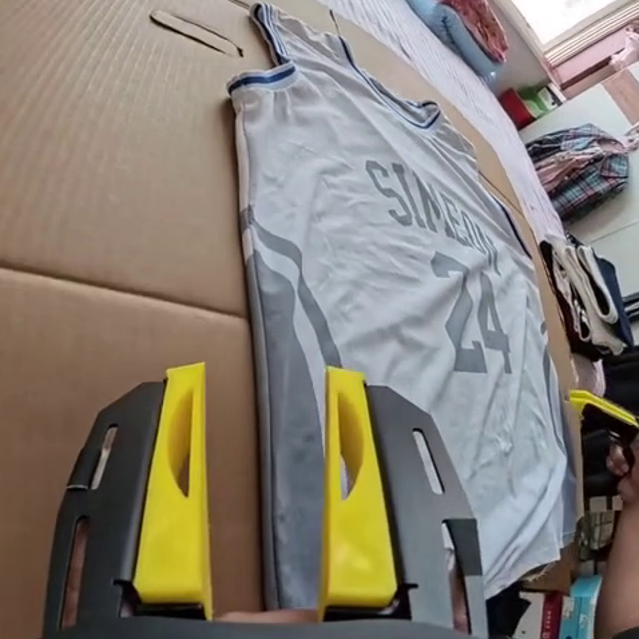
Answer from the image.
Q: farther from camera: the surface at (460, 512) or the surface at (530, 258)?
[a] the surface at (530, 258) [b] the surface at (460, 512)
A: a
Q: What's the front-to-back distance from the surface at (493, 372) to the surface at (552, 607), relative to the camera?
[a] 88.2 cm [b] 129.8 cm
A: a
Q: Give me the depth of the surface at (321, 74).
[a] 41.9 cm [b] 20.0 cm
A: a
